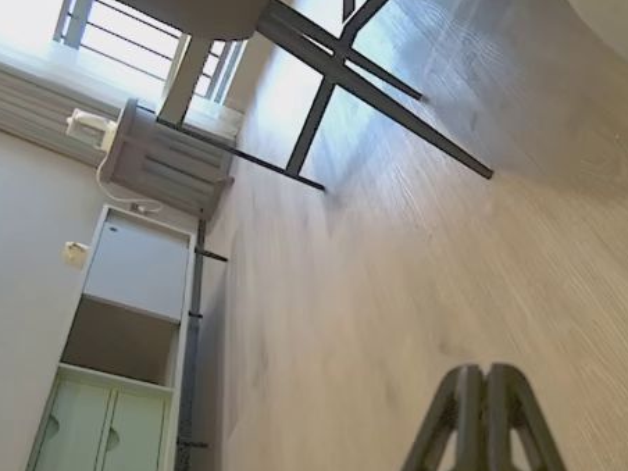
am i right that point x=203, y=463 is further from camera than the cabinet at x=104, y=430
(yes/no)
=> Yes.
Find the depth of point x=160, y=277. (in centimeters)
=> Along the camera's viewing axis, point x=160, y=277 is 262.3 centimeters out.
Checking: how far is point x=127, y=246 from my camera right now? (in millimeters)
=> Point x=127, y=246 is at a depth of 2714 millimeters.
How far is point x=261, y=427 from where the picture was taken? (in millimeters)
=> In camera coordinates, point x=261, y=427 has a depth of 1822 millimeters.
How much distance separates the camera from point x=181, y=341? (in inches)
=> Seen from the camera, point x=181, y=341 lies at a depth of 93.8 inches.
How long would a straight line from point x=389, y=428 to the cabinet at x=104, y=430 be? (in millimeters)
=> The straight-line distance between point x=389, y=428 and the cabinet at x=104, y=430 is 1079 millimeters.
